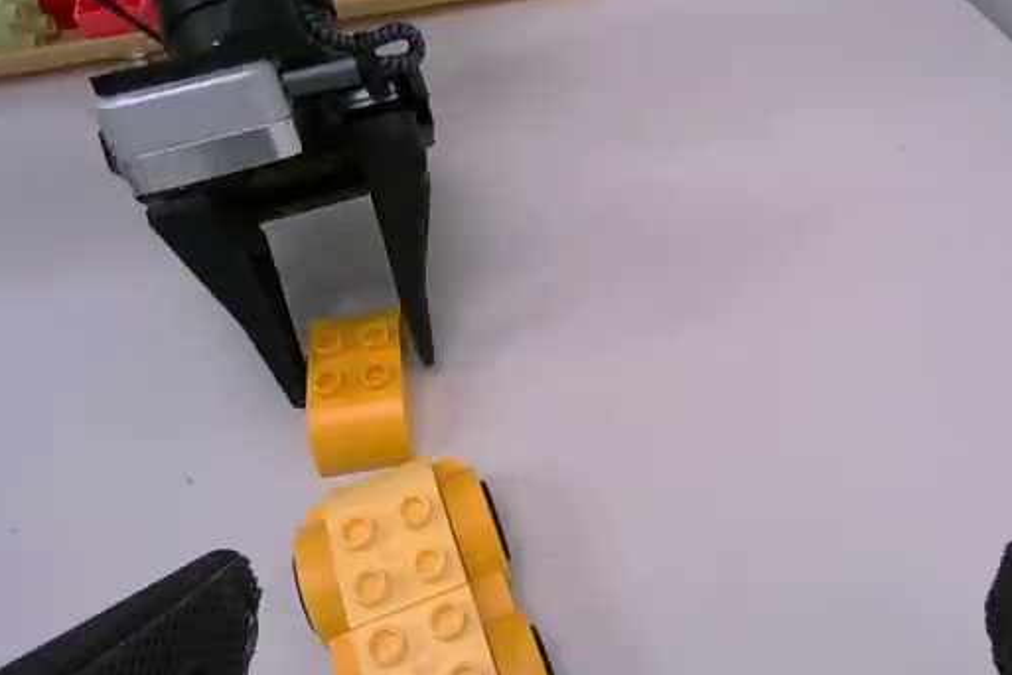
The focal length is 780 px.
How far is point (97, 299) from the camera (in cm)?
30.1
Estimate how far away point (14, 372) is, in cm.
28.1
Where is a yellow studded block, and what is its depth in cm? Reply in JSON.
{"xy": [356, 385], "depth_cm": 25.9}
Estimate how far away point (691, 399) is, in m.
0.285
